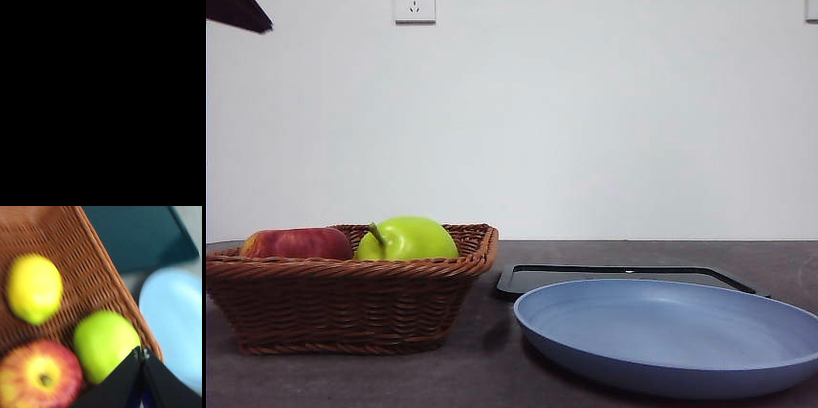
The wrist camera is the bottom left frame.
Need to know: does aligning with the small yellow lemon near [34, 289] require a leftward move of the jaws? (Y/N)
Y
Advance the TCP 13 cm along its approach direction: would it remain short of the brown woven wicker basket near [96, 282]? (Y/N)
Y
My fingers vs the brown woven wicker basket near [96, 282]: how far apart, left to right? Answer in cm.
5.8 cm to the left
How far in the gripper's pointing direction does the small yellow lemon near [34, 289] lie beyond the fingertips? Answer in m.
0.159 m
